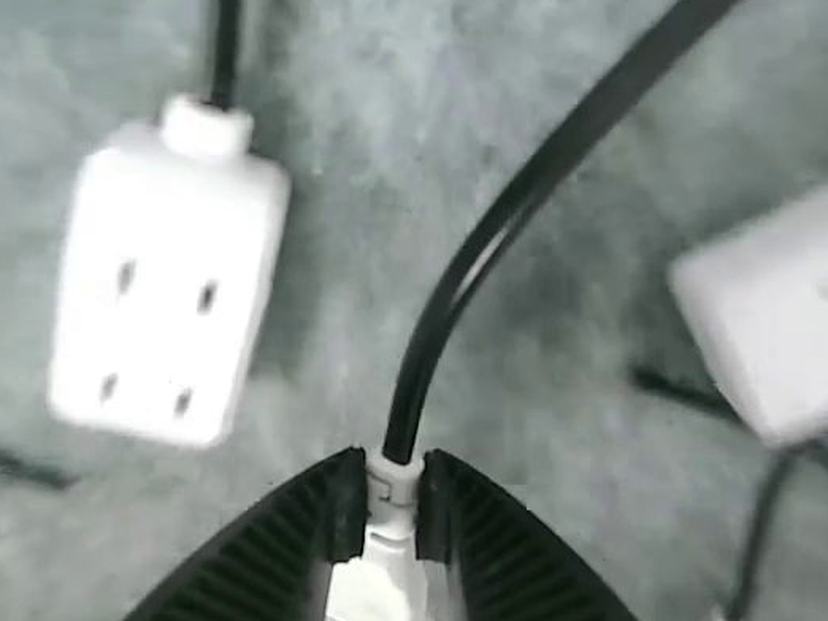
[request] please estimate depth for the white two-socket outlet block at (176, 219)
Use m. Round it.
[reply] 0.10 m.
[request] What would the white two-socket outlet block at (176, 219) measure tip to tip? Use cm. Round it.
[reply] 6 cm.
